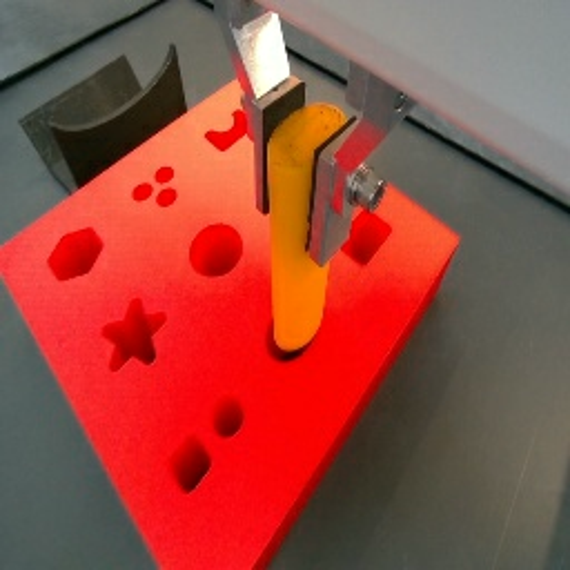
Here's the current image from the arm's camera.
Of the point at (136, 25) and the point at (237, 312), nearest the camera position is the point at (237, 312).
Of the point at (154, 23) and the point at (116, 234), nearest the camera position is the point at (116, 234).
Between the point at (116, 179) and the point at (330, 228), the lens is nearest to the point at (330, 228).
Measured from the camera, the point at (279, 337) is nineteen centimetres away.
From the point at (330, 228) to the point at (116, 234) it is eighteen centimetres.
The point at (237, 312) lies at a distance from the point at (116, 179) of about fourteen centimetres.
